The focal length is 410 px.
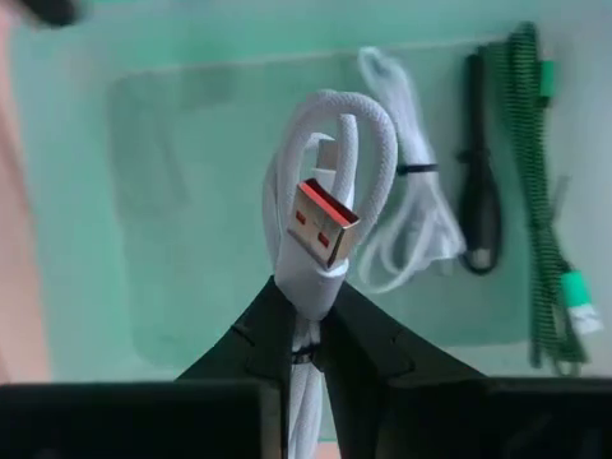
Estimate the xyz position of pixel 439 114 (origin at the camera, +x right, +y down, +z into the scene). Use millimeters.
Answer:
(70, -62, 227)

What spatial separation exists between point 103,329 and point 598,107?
0.30m

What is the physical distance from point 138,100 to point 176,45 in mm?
36

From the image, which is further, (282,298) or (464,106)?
(464,106)

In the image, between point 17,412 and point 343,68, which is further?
point 343,68

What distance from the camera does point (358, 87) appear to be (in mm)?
225

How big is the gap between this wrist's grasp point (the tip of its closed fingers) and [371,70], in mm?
142

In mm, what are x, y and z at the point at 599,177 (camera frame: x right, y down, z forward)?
(159, -28, 237)

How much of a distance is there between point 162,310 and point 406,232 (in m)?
0.14

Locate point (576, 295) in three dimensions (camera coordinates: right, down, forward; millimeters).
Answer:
(129, 31, 208)

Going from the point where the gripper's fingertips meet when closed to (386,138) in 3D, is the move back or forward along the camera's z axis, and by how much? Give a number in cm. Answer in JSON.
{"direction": "back", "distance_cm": 2.3}

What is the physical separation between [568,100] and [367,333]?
22.1 cm

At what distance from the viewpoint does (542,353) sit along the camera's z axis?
21.0 cm

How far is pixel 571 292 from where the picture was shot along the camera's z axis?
20.8 cm

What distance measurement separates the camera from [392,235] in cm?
22.3

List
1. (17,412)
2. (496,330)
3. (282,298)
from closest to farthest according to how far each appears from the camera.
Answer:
(17,412) < (282,298) < (496,330)

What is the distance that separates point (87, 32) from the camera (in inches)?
8.42

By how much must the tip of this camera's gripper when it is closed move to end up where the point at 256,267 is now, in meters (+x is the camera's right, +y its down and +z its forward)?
(-0.029, 0.003, 0.121)

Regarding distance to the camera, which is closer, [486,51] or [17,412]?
[17,412]

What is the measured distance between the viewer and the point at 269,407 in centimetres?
3.4

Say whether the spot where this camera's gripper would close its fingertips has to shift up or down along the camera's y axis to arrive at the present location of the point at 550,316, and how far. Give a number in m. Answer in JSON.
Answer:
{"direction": "down", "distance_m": 0.025}

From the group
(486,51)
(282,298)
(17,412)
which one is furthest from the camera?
(486,51)

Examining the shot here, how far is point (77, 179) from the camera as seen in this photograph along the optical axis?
0.22m

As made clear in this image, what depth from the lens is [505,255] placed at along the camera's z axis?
237 mm

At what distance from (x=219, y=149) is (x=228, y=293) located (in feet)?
0.26

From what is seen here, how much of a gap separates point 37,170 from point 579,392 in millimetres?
255

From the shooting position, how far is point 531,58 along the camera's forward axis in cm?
21.0
